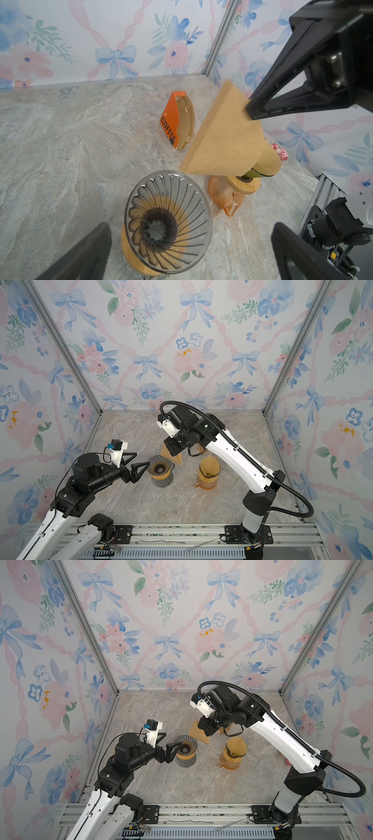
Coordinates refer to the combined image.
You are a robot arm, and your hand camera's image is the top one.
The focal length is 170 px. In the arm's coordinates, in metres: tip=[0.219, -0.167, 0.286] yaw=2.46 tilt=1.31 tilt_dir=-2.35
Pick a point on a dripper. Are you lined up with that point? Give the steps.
Dripper: pixel (168, 219)
Where the gripper would land if it went straight down: (154, 275)
Gap right in the image ≈ 0.021 m
Gap up in the image ≈ 0.075 m
Image right, in the arm's axes = (cos(yaw), sin(yaw)) = (cos(2.46), sin(2.46)) = (-0.777, 0.630)
Image up, in the arm's axes = (-sin(yaw), cos(yaw)) = (-0.630, -0.777)
Move = gap right × image right + gap up × image up = 0.021 × (-0.777, 0.630) + 0.075 × (-0.630, -0.777) = (-0.064, -0.045) m
Target = tip + move = (0.219, -0.167) + (-0.064, -0.045) = (0.155, -0.212) m
Length of the move = √((-0.064)² + (-0.045)²) = 0.078 m
Lined up (within 0.02 m)? 0.078 ≥ 0.02, so no
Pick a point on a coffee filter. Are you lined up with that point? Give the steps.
Coffee filter: pixel (227, 141)
Where the gripper would land if it went straight down: (154, 275)
Gap right in the image ≈ 0.044 m
Gap up in the image ≈ 0.090 m
Image right, in the arm's axes = (cos(yaw), sin(yaw)) = (cos(2.46), sin(2.46)) = (-0.777, 0.630)
Image up, in the arm's axes = (-sin(yaw), cos(yaw)) = (-0.630, -0.777)
Move = gap right × image right + gap up × image up = 0.044 × (-0.777, 0.630) + 0.090 × (-0.630, -0.777) = (-0.091, -0.042) m
Target = tip + move = (0.219, -0.167) + (-0.091, -0.042) = (0.128, -0.209) m
Length of the move = √((-0.091)² + (-0.042)²) = 0.100 m
Lined up (within 0.02 m)? 0.100 ≥ 0.02, so no
